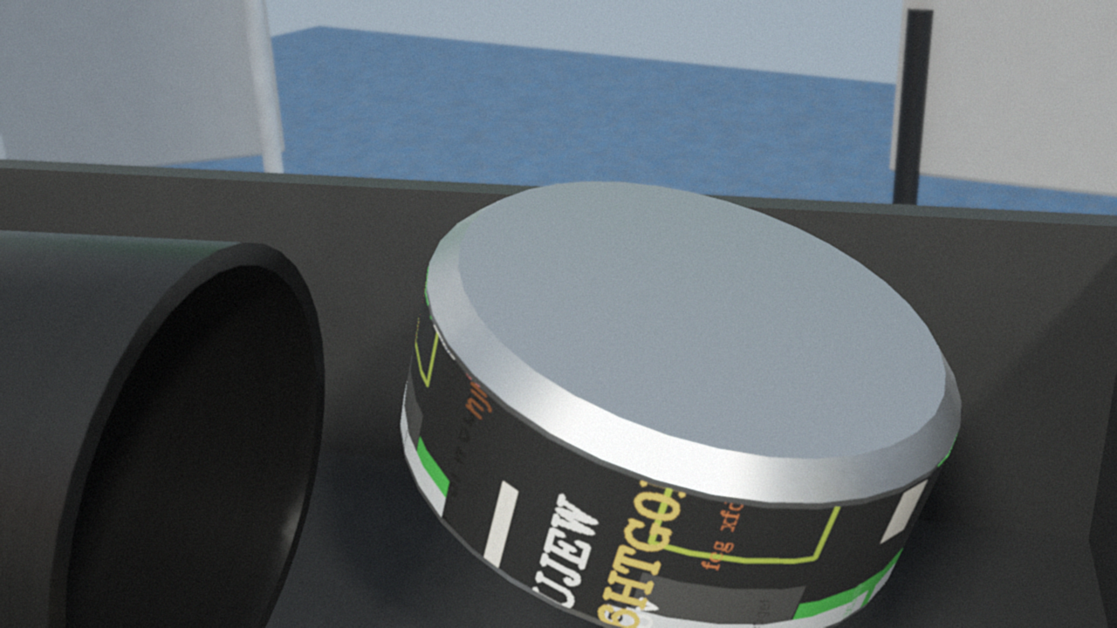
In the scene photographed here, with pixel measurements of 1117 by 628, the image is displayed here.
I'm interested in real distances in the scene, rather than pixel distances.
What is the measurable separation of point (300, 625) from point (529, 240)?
104mm

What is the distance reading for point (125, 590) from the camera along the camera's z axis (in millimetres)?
185

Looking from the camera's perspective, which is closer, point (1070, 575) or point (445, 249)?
point (445, 249)

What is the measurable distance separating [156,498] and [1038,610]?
6.70 inches

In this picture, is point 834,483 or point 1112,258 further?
point 1112,258

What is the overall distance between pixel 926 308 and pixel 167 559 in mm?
157

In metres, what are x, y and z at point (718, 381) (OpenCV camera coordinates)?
(0.022, 0.009, 0.168)

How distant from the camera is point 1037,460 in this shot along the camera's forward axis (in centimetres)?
25.9

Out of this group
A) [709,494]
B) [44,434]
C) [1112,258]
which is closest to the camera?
[44,434]

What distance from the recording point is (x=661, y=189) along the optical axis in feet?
0.715

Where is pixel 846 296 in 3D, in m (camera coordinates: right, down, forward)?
(0.047, -0.003, 0.198)

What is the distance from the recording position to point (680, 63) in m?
5.025

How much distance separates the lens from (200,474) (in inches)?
7.61

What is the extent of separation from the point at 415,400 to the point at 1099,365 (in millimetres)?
148

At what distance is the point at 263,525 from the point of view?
0.628ft

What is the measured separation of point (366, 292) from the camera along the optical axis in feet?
0.945

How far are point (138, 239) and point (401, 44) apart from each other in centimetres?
565.6

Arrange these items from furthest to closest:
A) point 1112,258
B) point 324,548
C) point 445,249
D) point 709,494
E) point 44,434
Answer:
point 324,548 → point 1112,258 → point 445,249 → point 709,494 → point 44,434

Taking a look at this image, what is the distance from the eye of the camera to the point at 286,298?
0.578 ft

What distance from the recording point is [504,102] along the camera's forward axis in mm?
4485

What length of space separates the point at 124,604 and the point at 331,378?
0.122 m

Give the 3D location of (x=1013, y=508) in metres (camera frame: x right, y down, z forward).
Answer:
(0.100, 0.043, 0.265)
